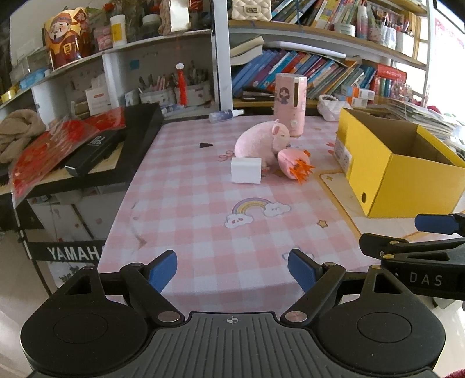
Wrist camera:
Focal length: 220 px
Input: If the frame stays fixed, which way must the picture move to put the yellow cardboard box seen at (401, 172) in the centre, right or left?
Output: left
Input: Viewed in portrait after a clockwise quarter-turn, does the yellow cardboard box seen at (401, 172) lie toward the bottom or top?
Output: bottom
